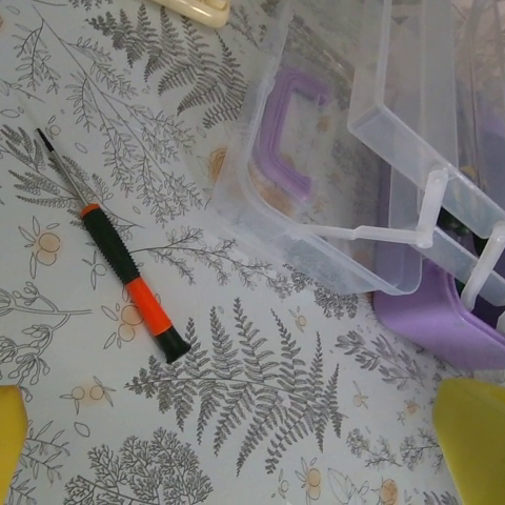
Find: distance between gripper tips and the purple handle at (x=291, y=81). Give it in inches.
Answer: The fingertips are 13.2 inches from the purple handle at (x=291, y=81).
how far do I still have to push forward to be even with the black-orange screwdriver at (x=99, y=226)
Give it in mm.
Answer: Approx. 133 millimetres.
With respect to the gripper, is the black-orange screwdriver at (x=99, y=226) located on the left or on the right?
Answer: It's left for the black-orange screwdriver at (x=99, y=226).
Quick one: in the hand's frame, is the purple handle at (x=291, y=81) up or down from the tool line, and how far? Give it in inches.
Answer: The gripper's vertical error to the purple handle at (x=291, y=81), expressed in its own frame, is 2.0 inches up.
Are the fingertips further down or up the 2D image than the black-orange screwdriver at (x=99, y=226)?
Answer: The fingertips are further down in the 2D image.
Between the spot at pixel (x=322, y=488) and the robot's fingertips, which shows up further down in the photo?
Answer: In the photo, the spot at pixel (x=322, y=488) appears further down.
